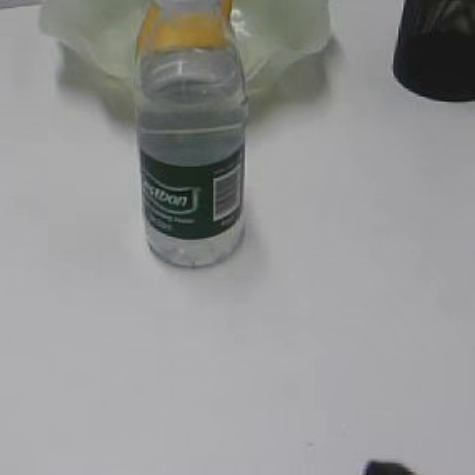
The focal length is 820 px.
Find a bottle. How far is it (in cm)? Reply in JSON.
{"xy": [189, 130], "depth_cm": 40.7}
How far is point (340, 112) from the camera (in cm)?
57.2
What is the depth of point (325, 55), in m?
0.618
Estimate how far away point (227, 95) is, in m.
0.402
